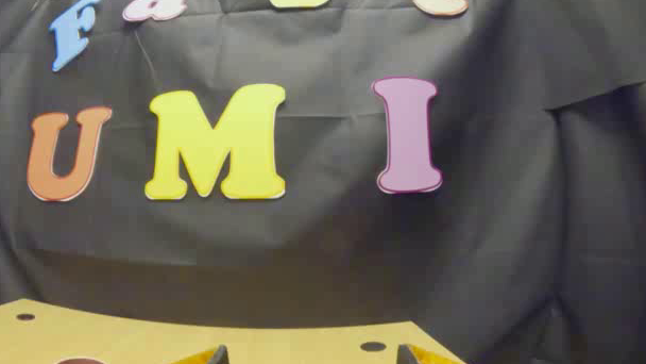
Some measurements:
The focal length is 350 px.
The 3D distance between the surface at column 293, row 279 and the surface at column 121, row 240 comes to 441 millimetres.
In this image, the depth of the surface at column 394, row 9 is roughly 833 millimetres.
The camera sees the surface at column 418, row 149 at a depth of 741 millimetres.
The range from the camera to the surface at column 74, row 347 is 480 millimetres.
